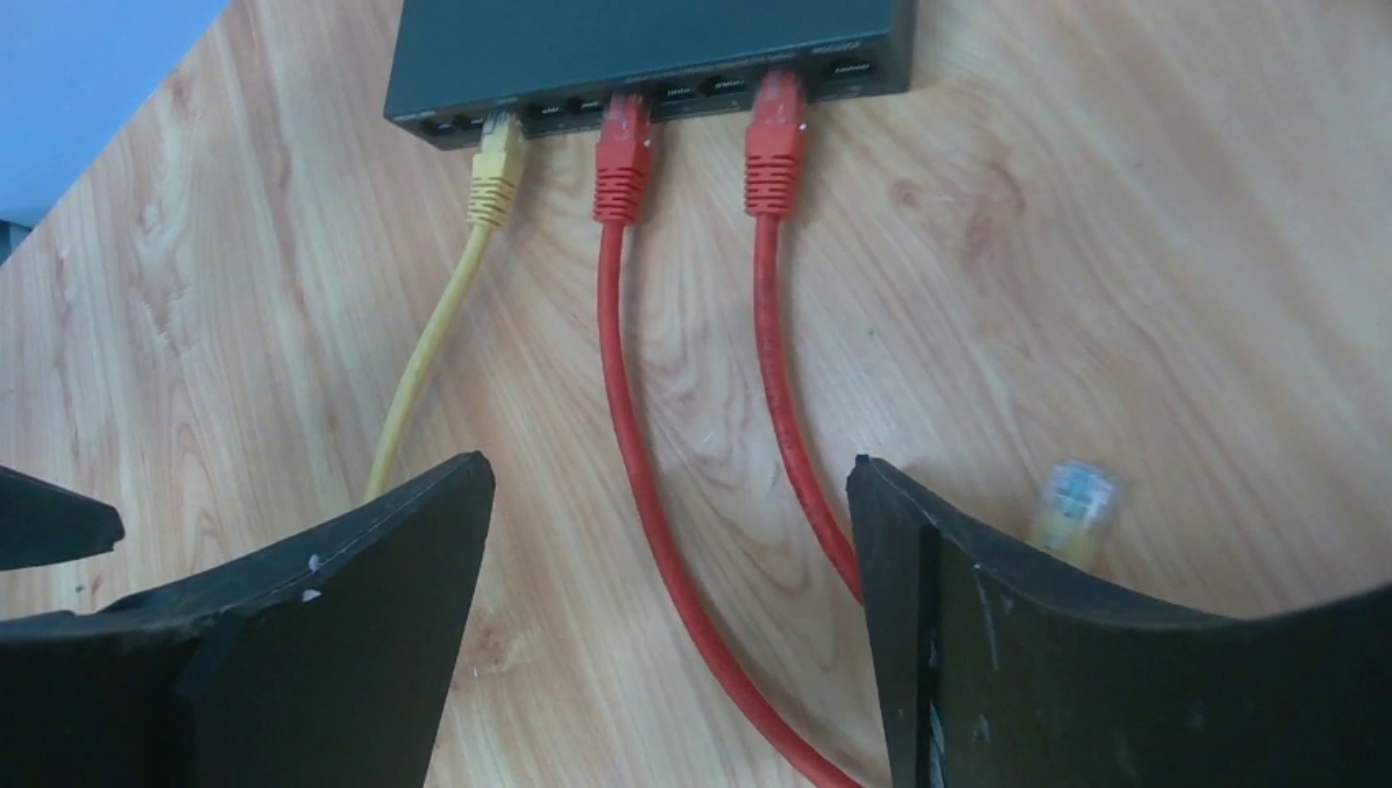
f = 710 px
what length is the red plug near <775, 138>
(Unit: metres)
0.035
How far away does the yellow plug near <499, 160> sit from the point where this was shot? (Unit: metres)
0.206
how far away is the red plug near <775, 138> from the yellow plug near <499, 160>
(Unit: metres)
0.085
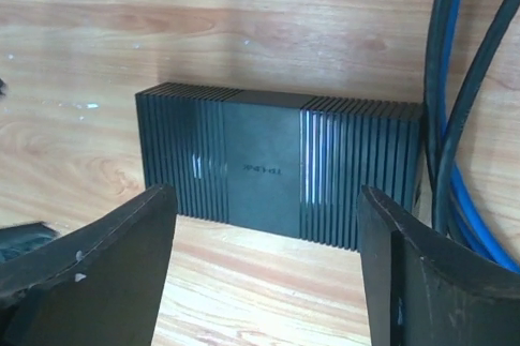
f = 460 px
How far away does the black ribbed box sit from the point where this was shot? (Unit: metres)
0.212
